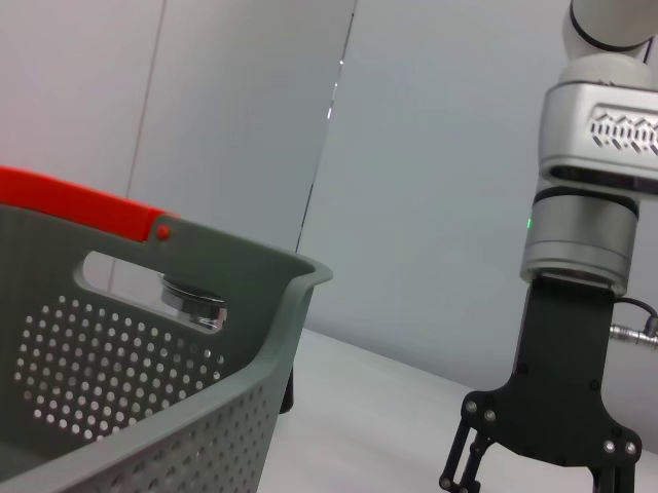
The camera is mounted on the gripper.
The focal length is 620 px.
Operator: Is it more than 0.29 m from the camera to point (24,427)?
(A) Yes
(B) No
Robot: A
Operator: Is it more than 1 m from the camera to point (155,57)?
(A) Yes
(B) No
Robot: B
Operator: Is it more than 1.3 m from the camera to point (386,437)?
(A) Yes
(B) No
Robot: B
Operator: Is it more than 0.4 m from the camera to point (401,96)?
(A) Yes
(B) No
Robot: A
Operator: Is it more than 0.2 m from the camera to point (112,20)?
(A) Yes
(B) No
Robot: A
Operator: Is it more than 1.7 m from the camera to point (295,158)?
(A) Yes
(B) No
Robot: B
